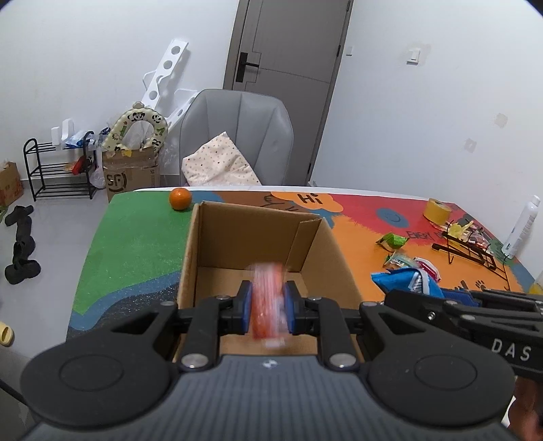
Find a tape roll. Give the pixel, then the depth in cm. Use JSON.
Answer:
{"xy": [437, 210], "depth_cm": 60.5}

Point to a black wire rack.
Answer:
[468,244]

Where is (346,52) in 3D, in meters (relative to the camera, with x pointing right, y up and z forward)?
(0.620, 1.400, 1.604)

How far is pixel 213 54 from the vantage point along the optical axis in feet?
4.85

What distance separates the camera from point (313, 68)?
5.613 feet

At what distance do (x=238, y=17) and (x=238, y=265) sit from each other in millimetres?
1855

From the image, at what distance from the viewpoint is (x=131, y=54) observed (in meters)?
1.28

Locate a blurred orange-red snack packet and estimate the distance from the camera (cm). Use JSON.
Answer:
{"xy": [268, 302], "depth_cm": 13.6}

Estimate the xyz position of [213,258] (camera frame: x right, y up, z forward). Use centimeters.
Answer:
(-7.3, -4.1, 32.5)

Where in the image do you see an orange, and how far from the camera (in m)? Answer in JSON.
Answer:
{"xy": [181, 199], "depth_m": 0.436}

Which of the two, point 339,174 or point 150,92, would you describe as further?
point 339,174

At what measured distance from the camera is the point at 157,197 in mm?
471

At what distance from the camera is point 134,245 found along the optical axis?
0.35 metres

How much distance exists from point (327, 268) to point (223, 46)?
6.002 feet

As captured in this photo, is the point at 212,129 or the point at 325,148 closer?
the point at 212,129

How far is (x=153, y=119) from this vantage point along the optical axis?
132.6cm

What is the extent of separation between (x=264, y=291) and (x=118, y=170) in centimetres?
169.9

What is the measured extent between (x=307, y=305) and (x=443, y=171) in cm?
120.7

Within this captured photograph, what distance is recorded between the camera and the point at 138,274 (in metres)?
0.30

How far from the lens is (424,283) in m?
0.14

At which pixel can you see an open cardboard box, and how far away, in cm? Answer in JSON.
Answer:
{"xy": [204, 258], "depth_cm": 32.3}

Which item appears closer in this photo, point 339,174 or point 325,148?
point 339,174

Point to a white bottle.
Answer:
(521, 227)
